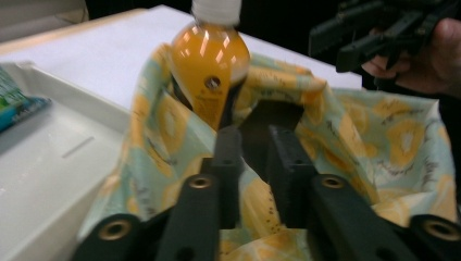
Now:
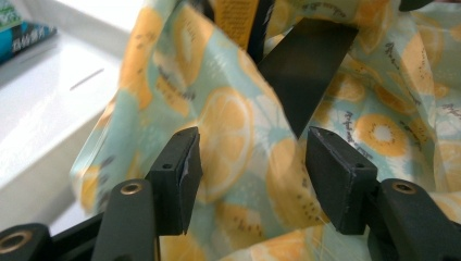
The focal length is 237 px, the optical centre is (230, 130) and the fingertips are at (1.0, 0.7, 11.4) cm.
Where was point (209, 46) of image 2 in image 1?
[189, 125]
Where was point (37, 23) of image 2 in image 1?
[36, 97]
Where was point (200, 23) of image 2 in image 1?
[180, 108]
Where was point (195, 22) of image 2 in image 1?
[176, 107]
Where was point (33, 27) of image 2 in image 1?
[32, 102]
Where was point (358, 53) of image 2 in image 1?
[307, 124]
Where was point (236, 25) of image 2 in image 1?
[209, 116]
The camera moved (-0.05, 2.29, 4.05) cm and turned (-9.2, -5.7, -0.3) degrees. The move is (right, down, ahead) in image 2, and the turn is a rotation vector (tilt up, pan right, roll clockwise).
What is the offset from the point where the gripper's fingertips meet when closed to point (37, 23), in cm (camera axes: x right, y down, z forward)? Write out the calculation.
In image 1: (36, 97)
Lens distortion: small
Without the rotation = (36, 97) rotated by (9.2, 5.7, 0.3) degrees = (67, 60)
Disparity in y = 60 - 23 = 37 px
Pixels from centre = 60 - 130 = -70 px
Depth = (focal length · move down - pixels from centre · move ahead) / disparity = (237 · 2.29 - (-70) · 4.05) / 37 = (542.73 - (-283.5)) / 37 = 826.23 / 37 = 22.3 cm
Right of the camera ≈ -18.4 cm
Down from the camera ≈ -10.3 cm
Offset = (right, down, depth) - fingertips = (-18.4, -10.3, 22.3) - (1.0, 0.7, 11.4) = (-19.4, -11.0, 10.9) cm
Between the fingers? no
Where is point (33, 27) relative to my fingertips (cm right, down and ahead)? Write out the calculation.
In image 1: (32, 102)
Lens distortion: small
Without the rotation = (32, 102) rotated by (9.2, 5.7, 0.3) degrees = (64, 65)
Disparity in y = 65 - 27 = 38 px
Pixels from centre = 65 - 130 = -65 px
Depth = (focal length · move down - pixels from centre · move ahead) / disparity = (237 · 2.29 - (-65) · 4.05) / 38 = (542.73 - (-263.25)) / 38 = 805.98 / 38 = 21.2 cm
Right of the camera ≈ -17.9 cm
Down from the camera ≈ -9.3 cm
Offset = (right, down, depth) - fingertips = (-17.9, -9.3, 21.2) - (1.0, 0.7, 11.4) = (-18.9, -10.0, 9.8) cm
Between the fingers? no
